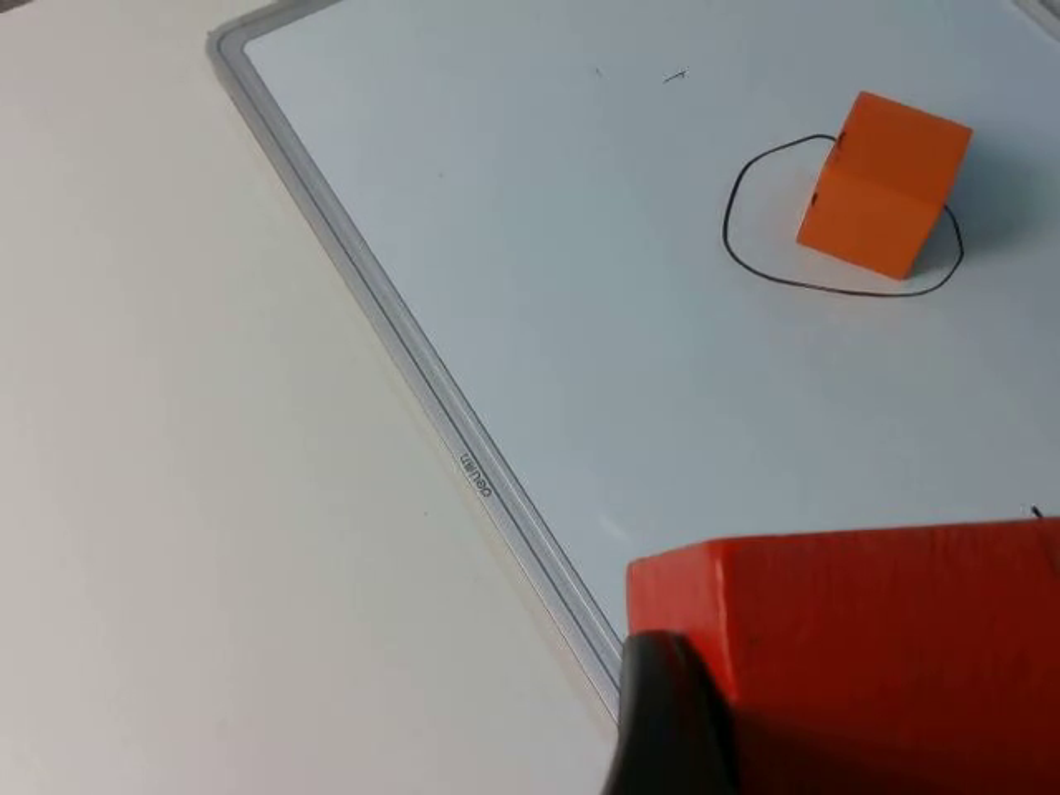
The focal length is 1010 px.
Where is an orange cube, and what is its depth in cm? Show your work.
Location: (888, 173)
Edge pixels: (826, 163), (942, 207)
Size in pixels = sqrt((942 - 826)**2 + (207 - 163)**2) = 124 px
Real size ~ 5.0 cm
Distance from the camera = focal length * real size / size in pixels = 1010 * 5.0 / 124 = 40.7 cm
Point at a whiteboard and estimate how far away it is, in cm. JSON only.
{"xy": [502, 166], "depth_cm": 49.8}
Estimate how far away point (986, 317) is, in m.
0.452
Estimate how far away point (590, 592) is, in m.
0.400
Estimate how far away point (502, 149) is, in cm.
50.3
